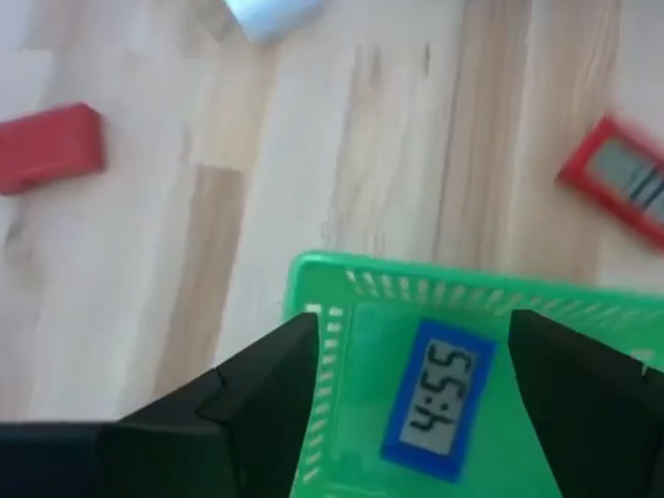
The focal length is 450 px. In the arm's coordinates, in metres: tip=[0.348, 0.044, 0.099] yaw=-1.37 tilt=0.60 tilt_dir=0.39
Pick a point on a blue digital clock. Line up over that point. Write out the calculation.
Blue digital clock: at (439, 401)
Going straight down, the gripper lands at: (431, 345)
Gap right in the picture ≈ 0.003 m
Gap up in the picture ≈ -0.026 m
Picture right, in the arm's axes = (cos(yaw), sin(yaw)) = (cos(-1.37), sin(-1.37)) = (0.199, -0.980)
Picture up, in the arm's axes = (-sin(yaw), cos(yaw)) = (0.980, 0.199)
Move = gap right × picture right + gap up × picture up = 0.003 × (0.199, -0.980) + (-0.026) × (0.980, 0.199) = (-0.025, -0.008) m
Target = tip + move = (0.348, 0.044) + (-0.025, -0.008) = (0.323, 0.036) m
Length of the move = √((-0.025)² + (-0.008)²) = 0.026 m
Lined up before moving (within 0.02 m)? 0.026 ≥ 0.02, so no
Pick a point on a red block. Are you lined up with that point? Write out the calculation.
Red block: at (36, 145)
Going straight down, the gripper lands at: (431, 345)
Gap right in the picture ≈ -0.206 m
Gap up in the picture ≈ 0.105 m
Picture right, in the arm's axes = (cos(yaw), sin(yaw)) = (cos(-1.37), sin(-1.37)) = (0.199, -0.980)
Picture up, in the arm's axes = (-sin(yaw), cos(yaw)) = (0.980, 0.199)
Move = gap right × picture right + gap up × picture up = -0.206 × (0.199, -0.980) + 0.105 × (0.980, 0.199) = (0.062, 0.223) m
Target = tip + move = (0.348, 0.044) + (0.062, 0.223) = (0.410, 0.267) m
Length of the move = √(0.062² + 0.223²) = 0.231 m
Lined up (within 0.02 m)? 0.231 ≥ 0.02, so no
